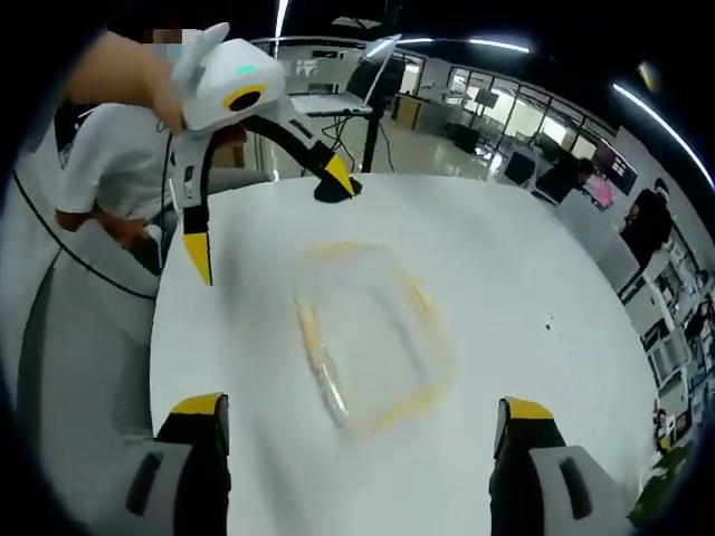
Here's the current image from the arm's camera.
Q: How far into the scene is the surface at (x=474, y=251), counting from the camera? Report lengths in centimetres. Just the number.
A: 40.1
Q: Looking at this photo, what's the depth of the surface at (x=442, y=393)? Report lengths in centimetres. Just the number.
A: 23.3
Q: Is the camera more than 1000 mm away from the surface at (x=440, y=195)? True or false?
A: False
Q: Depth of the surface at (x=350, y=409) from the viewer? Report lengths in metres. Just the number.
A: 0.214
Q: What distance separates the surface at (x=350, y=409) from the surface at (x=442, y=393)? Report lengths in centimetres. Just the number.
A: 10.5
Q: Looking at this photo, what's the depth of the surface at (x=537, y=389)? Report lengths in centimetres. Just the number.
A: 23.8
